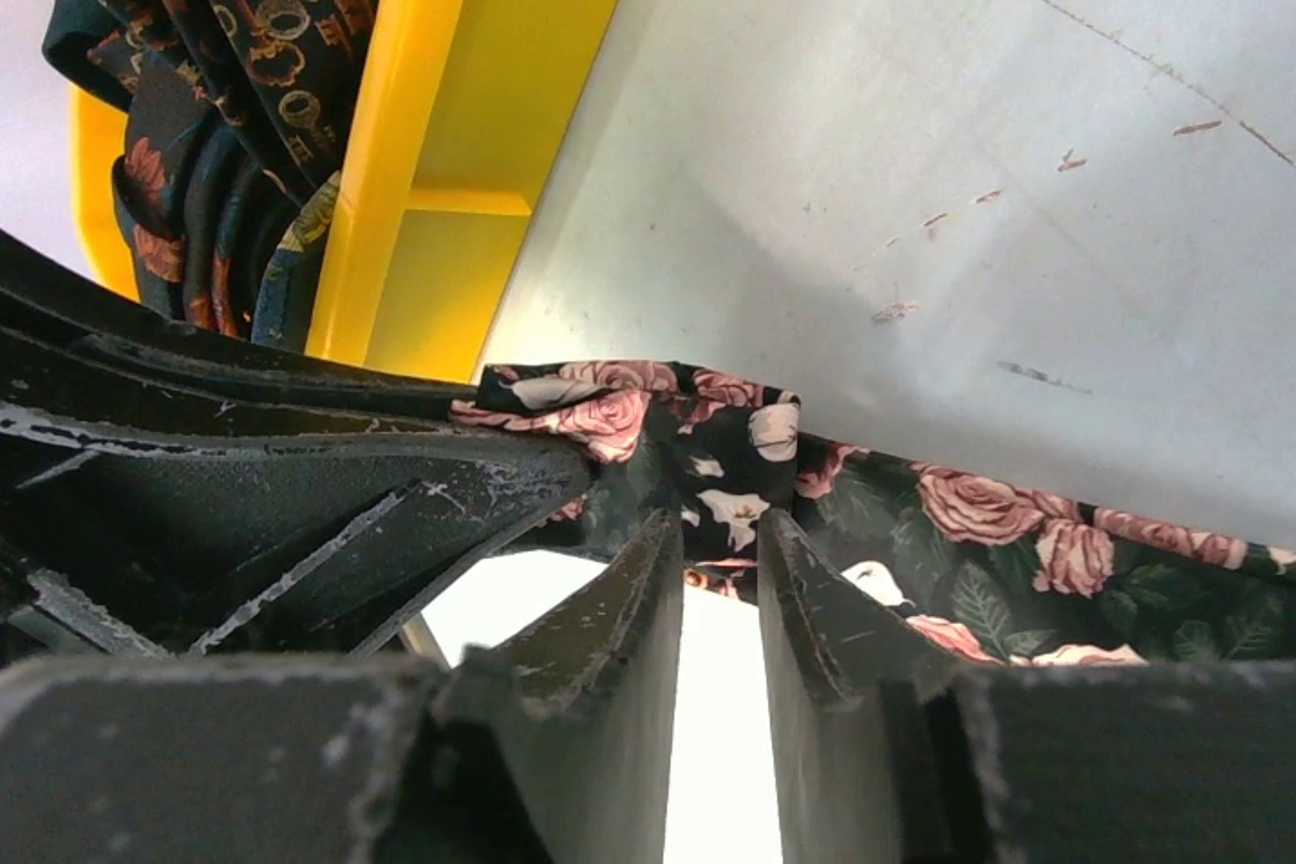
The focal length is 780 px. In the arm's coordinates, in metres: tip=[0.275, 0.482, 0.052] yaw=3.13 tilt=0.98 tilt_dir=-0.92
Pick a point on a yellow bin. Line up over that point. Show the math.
Yellow bin: pixel (476, 69)
Where the gripper would land: (750, 513)
Gap right in the picture ~ -0.070 m
Gap up in the picture ~ 0.095 m
Picture right, in the arm's axes = (cos(yaw), sin(yaw)) = (cos(3.13), sin(3.13)) = (-1.000, 0.012)
Picture up, in the arm's axes = (-sin(yaw), cos(yaw)) = (-0.012, -1.000)
Move = gap right * picture right + gap up * picture up = -0.070 * (-1.000, 0.012) + 0.095 * (-0.012, -1.000) = (0.069, -0.096) m
New position = tip + move = (0.275, 0.482) + (0.069, -0.096) = (0.344, 0.386) m
Distance to move = sqrt(0.069**2 + (-0.096)**2) = 0.118 m
Lined up before moving (within 0.02 m)? 0.118 >= 0.02, so no
